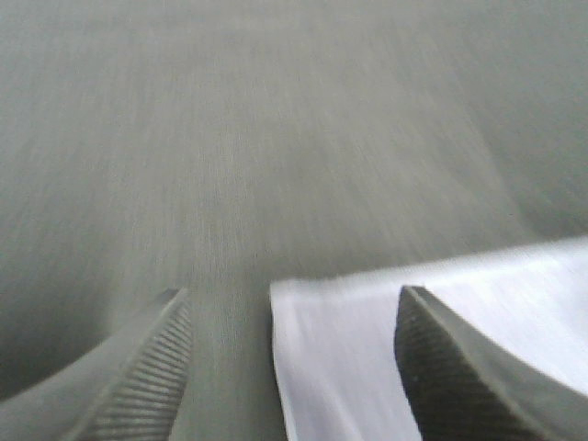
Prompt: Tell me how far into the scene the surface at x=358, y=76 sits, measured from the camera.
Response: about 426 millimetres

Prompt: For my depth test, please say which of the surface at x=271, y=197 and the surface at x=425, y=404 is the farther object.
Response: the surface at x=271, y=197

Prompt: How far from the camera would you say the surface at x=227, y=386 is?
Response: about 300 millimetres

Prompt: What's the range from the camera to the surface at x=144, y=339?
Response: about 89 millimetres

